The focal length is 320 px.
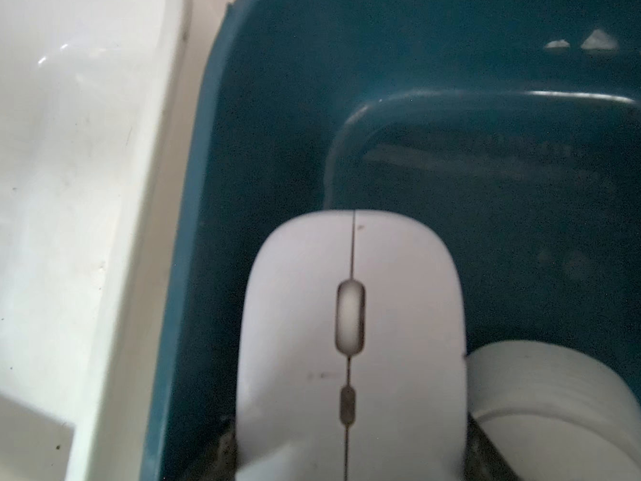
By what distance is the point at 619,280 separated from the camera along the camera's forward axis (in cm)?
10.1

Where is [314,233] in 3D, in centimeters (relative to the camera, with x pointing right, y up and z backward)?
(-0.1, 0.2, -8.1)

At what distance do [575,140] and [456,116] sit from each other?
4.2cm

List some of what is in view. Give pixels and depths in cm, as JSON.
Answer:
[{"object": "teal storage box", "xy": [269, 105], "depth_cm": 9.5}]

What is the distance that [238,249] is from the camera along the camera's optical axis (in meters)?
0.094

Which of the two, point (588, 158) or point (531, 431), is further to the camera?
point (588, 158)

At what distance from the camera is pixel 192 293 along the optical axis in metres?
0.080

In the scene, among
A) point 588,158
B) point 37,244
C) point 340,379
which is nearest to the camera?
point 340,379

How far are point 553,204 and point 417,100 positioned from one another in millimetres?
62

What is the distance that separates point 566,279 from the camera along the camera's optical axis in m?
0.107

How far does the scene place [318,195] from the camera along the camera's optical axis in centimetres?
13.0

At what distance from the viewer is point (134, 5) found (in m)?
0.147

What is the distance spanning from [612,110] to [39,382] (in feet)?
0.905

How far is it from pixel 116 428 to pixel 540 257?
13.9 centimetres

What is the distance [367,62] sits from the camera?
0.112 metres

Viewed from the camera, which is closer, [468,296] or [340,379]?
[340,379]

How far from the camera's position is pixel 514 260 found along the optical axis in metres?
0.112

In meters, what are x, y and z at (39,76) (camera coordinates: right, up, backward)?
(-0.149, 0.081, -0.185)
